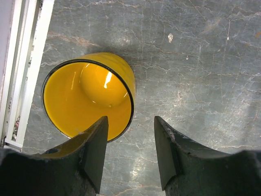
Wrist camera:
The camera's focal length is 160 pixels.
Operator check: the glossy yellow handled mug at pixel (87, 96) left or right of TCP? I'd say left.
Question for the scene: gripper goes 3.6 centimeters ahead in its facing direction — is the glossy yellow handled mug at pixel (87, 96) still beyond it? Yes.
